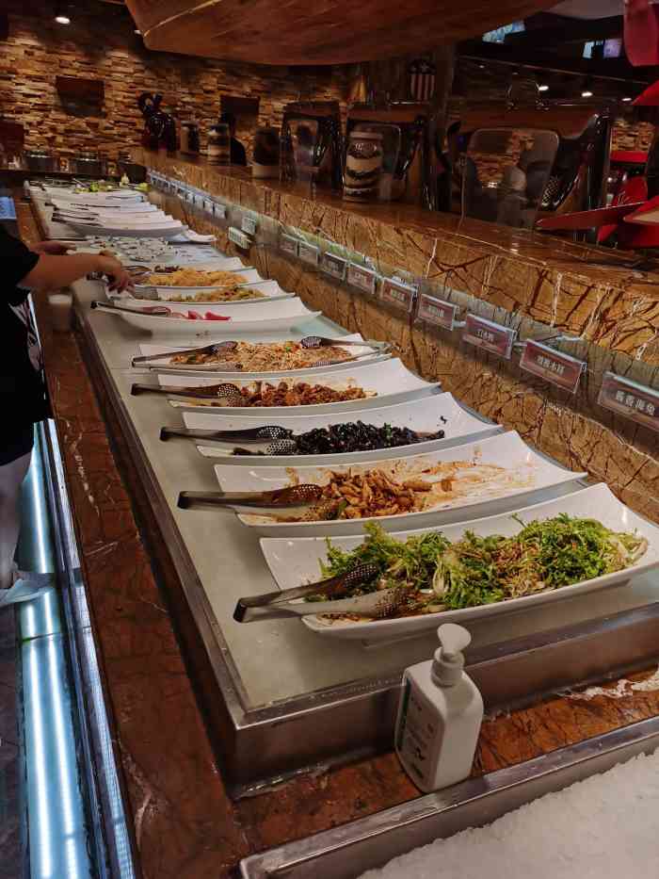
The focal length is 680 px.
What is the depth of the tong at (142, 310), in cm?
200.6
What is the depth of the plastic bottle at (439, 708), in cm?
75.4
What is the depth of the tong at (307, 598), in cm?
81.8
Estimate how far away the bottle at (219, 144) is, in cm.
470.4
